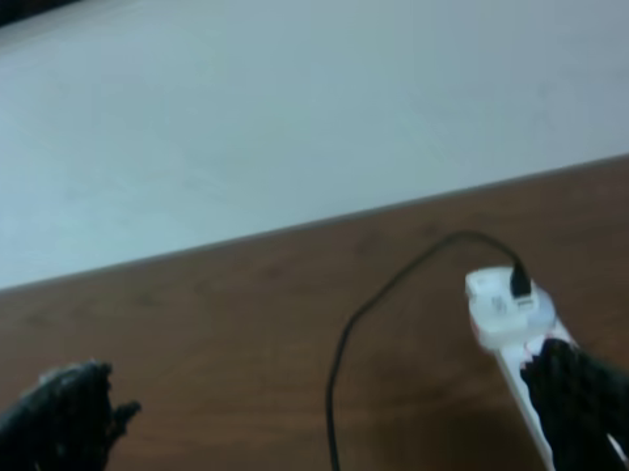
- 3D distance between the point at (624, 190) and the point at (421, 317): 33.3 cm.
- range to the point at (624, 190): 55.7 cm.
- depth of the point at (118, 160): 62.2 cm.
